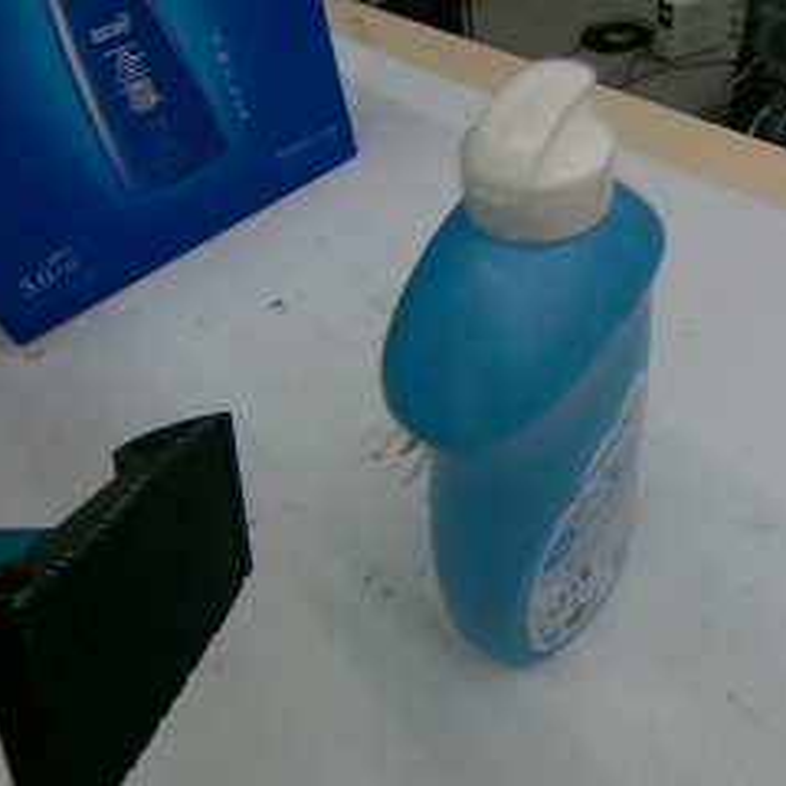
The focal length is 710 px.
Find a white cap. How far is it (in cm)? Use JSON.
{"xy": [542, 142], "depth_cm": 14.3}
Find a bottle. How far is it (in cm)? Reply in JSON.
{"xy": [515, 345], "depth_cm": 15.1}
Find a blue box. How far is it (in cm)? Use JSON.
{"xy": [73, 132], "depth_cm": 36.2}
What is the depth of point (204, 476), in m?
0.088
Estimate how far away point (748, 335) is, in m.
0.361
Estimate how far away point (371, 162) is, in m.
0.495
